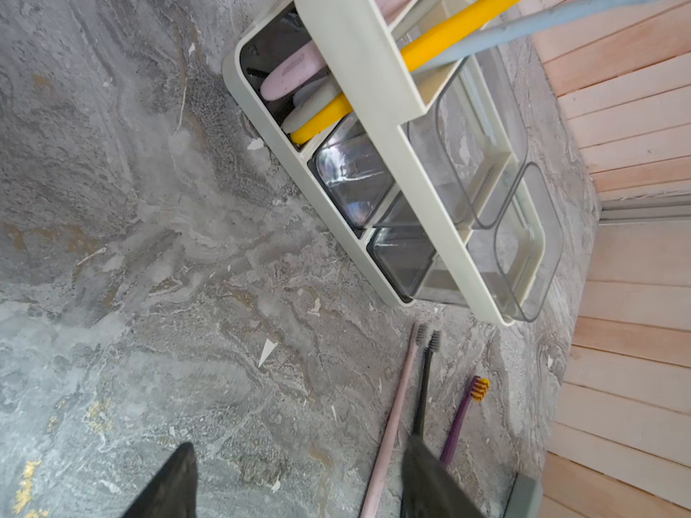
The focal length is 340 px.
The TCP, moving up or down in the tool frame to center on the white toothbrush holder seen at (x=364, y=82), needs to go 0.086 meters up.
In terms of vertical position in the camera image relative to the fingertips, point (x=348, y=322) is further up.
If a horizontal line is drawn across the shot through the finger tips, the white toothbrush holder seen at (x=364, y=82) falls above it.
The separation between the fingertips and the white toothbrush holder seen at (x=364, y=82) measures 0.133 meters.
